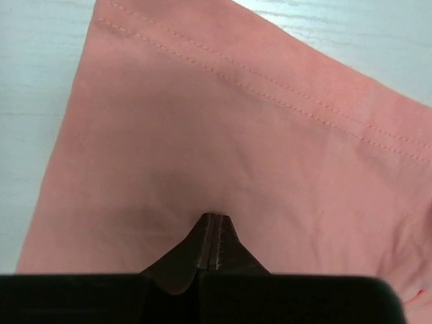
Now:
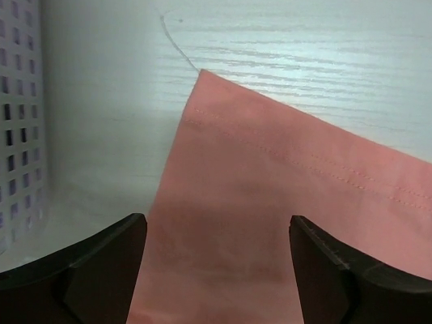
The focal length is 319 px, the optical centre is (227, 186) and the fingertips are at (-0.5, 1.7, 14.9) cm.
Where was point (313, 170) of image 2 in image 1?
[272, 100]
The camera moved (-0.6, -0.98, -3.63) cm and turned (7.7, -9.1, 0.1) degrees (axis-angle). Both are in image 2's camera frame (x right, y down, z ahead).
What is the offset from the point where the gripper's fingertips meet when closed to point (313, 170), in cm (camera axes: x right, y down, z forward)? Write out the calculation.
Match in image 1: (272, 100)
Lens distortion: small
With the camera's turn undone = (272, 100) rotated by (-7.7, 9.1, -0.1) degrees = (323, 142)
Disparity in y = 142 - 170 = -28 px
Pixels from centre = 142 - 186 = -44 px
Depth = (focal length * move down - pixels from centre * move ahead) / disparity = (319 * (-0.98) - (-44) * (-3.63)) / (-28) = (-312.62 - 159.72) / (-28) = -472.34 / (-28) = 16.9 cm
Right of the camera = (x - centre x) * depth / focal length = (313 - 227) * 16.9 / 319 = 4.6 cm
Down from the camera = (y - centre y) * depth / focal length = (170 - 186) * 16.9 / 319 = -0.8 cm
From the fingertips = (right, down, depth) - fingertips = (4.6, -0.8, 16.9) - (-0.5, 1.7, 14.9) = (5.1, -2.5, 2.0) cm
If I closed now, would that point be between the fingertips? no
